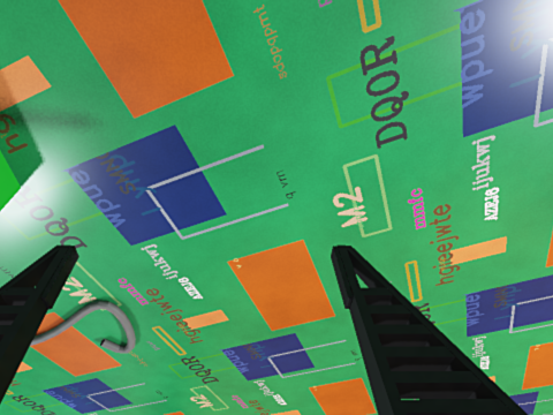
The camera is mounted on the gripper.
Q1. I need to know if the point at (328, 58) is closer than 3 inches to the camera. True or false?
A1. False.

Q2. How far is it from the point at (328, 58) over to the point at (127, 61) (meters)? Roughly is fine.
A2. 0.08

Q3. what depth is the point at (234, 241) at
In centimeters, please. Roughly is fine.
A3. 19

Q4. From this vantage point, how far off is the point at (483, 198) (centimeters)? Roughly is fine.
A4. 18

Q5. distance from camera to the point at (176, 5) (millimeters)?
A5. 115

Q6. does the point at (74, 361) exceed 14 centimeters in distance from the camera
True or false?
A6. True.

